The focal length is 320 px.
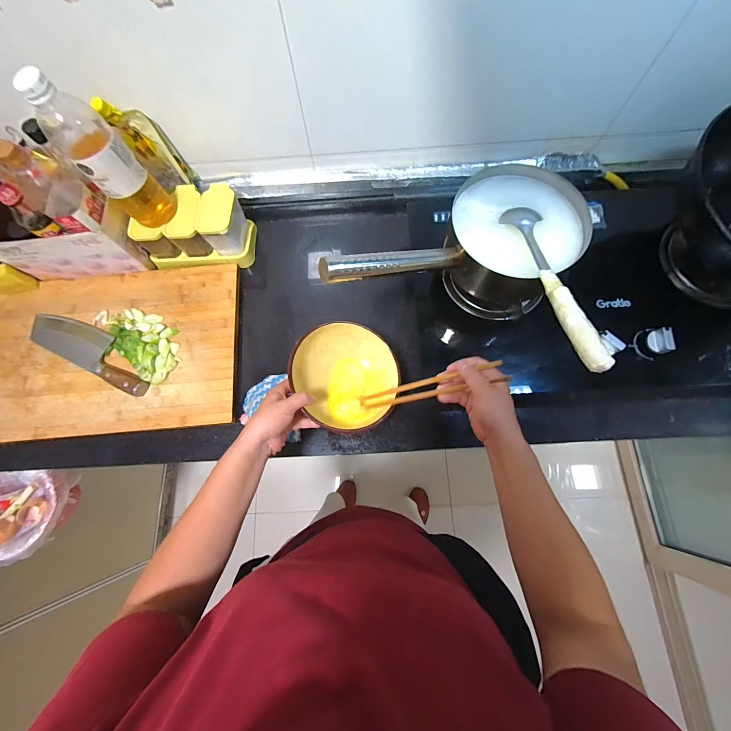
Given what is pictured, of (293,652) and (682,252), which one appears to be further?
(682,252)

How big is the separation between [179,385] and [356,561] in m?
0.471

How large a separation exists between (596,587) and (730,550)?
1009mm

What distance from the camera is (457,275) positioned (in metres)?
0.577

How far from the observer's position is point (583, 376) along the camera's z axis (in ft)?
2.003

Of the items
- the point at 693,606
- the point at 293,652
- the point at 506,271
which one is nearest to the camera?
the point at 293,652

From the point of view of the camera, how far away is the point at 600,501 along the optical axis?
1317 mm

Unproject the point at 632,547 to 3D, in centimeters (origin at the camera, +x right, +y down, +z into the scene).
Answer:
(98.0, 66.7, 117.7)

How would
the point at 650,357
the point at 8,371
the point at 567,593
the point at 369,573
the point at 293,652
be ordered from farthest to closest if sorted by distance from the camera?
the point at 8,371 > the point at 650,357 > the point at 567,593 > the point at 369,573 > the point at 293,652

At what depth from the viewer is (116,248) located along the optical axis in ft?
1.959

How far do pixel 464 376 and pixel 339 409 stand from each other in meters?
0.205

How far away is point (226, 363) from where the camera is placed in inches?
24.13

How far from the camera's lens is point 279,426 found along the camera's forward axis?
1.393 ft

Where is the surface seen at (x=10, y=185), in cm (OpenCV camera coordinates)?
(-54.5, -27.7, 49.2)

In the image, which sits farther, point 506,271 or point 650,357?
point 650,357

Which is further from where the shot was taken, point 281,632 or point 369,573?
point 369,573

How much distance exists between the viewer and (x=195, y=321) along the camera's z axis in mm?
635

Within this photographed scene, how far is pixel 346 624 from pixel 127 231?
71.9cm

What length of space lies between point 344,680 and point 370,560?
0.341 ft

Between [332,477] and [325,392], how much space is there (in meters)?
0.793

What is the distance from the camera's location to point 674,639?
1.071m

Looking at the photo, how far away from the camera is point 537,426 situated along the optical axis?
0.651 m

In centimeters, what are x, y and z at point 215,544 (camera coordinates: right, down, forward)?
(-17.2, 20.4, 36.6)
